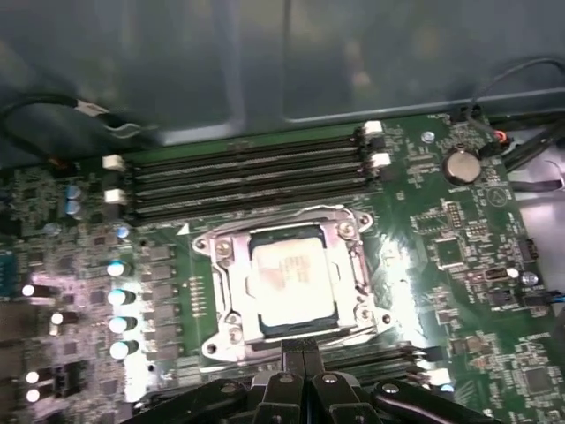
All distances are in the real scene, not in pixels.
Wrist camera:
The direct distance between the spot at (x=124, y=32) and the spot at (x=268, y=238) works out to 4.6 inches.
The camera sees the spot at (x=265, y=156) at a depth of 8.2 inches.
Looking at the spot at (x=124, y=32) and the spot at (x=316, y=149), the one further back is the spot at (x=316, y=149).
